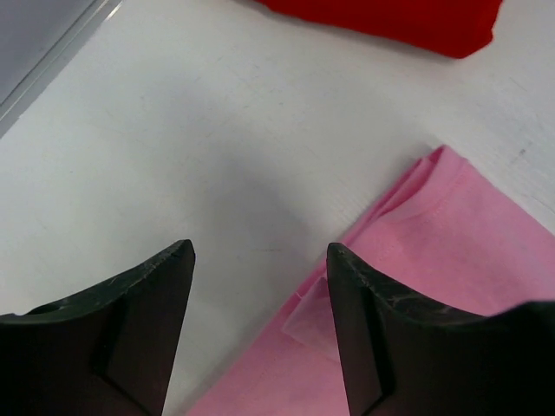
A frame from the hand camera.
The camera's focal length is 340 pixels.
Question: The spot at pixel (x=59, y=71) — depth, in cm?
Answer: Approximately 20.9 cm

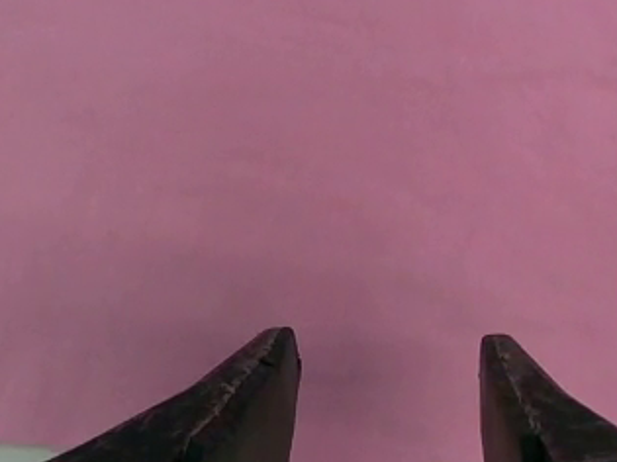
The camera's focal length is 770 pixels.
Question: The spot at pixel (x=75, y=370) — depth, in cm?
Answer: Approximately 21.9 cm

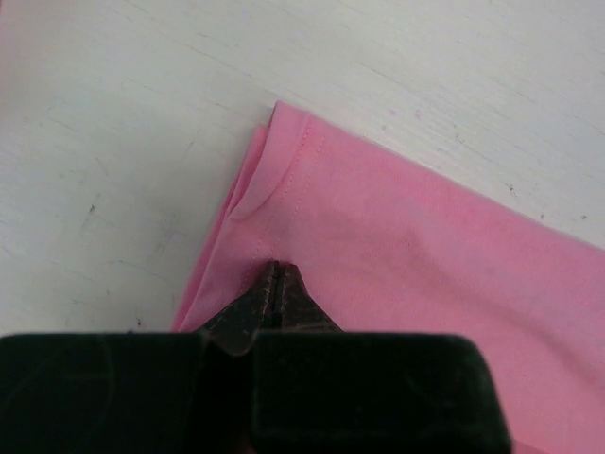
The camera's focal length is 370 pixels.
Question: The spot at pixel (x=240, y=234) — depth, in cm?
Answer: Approximately 15.5 cm

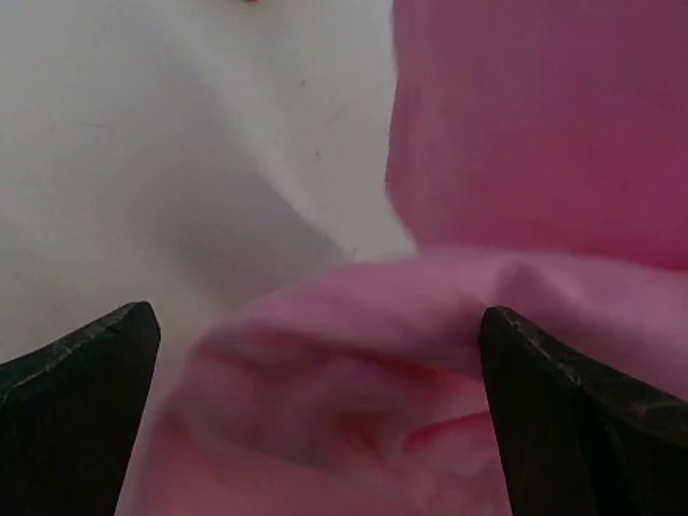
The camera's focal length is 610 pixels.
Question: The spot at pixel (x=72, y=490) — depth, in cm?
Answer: Approximately 10.7 cm

